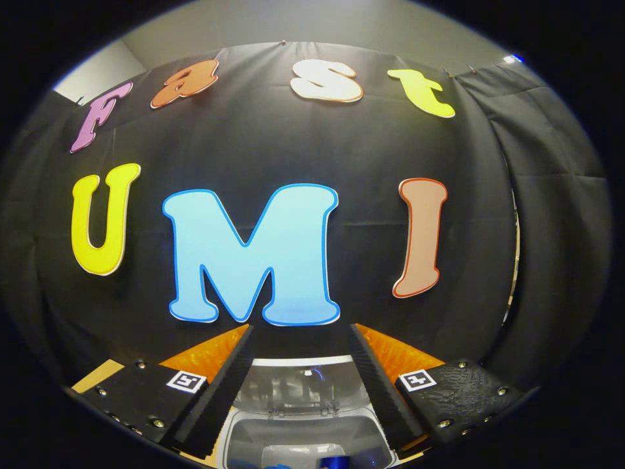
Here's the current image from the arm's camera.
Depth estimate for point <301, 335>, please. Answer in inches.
about 14.6 inches
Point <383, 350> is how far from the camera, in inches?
about 4.1 inches
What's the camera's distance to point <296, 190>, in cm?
about 35.5 centimeters
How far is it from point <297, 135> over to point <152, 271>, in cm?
about 43.2 centimeters
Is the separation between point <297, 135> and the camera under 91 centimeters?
yep
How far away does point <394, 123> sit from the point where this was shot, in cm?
about 39.5 centimeters
